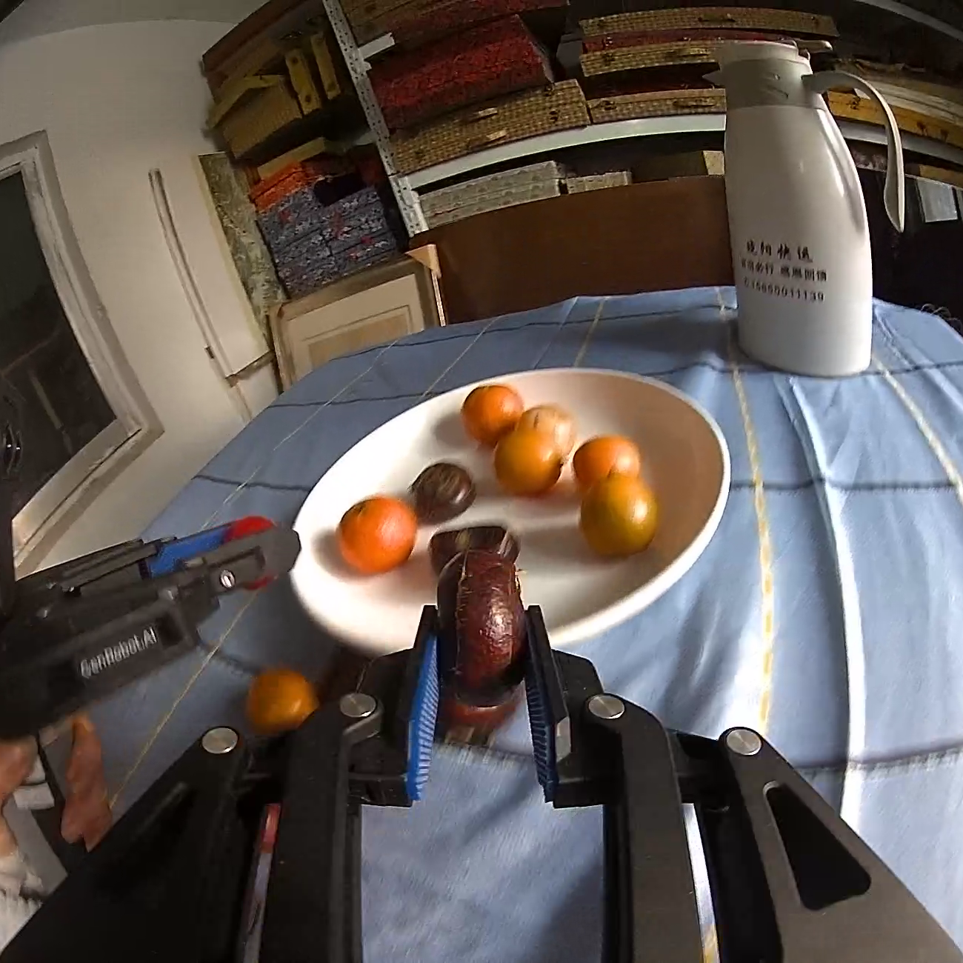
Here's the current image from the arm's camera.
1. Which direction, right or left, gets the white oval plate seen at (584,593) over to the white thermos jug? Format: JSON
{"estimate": "right"}
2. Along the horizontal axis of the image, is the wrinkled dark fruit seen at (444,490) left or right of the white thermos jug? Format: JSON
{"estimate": "left"}
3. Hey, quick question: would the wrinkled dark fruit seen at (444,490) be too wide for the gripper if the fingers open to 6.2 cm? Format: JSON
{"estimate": false}
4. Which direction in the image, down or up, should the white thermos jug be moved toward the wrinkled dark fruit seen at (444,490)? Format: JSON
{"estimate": "down"}
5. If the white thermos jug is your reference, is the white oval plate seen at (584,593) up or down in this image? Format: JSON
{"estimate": "down"}
